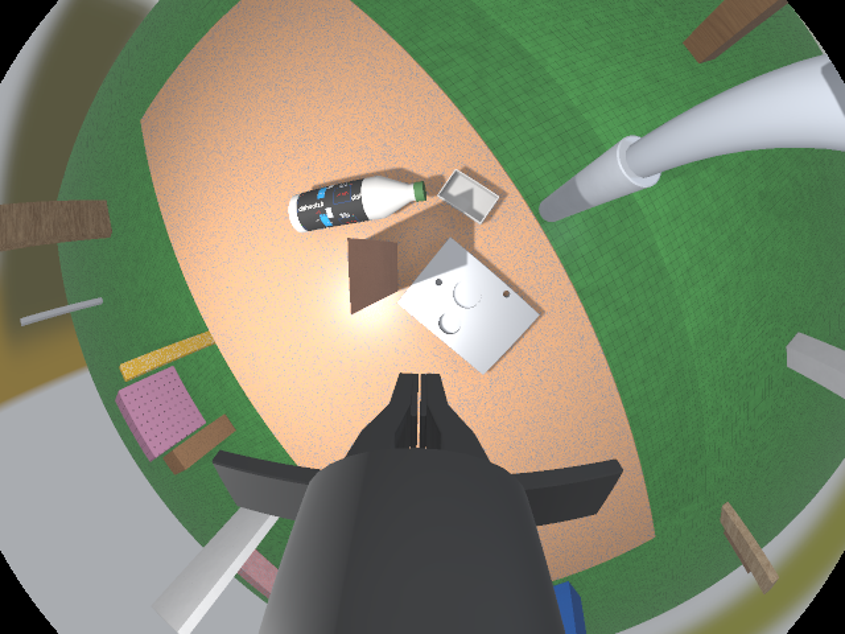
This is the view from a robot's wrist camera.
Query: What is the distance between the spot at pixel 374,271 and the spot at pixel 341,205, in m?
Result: ~0.125 metres
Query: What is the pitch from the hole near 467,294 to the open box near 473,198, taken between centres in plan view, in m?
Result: ~0.147 metres
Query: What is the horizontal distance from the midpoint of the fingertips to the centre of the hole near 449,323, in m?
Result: ~0.053 metres
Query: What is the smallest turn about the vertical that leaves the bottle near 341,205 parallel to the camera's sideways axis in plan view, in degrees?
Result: ~5 deg
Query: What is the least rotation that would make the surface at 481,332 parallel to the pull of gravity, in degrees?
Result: ~90 deg
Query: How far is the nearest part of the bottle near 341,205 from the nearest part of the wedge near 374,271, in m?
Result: ~0.032 metres
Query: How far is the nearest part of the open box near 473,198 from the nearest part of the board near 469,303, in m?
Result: ~0.041 metres
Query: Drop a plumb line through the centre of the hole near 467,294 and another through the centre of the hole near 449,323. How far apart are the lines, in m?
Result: ~0.053 metres
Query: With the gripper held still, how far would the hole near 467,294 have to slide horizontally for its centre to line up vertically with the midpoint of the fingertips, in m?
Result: ~0.009 metres
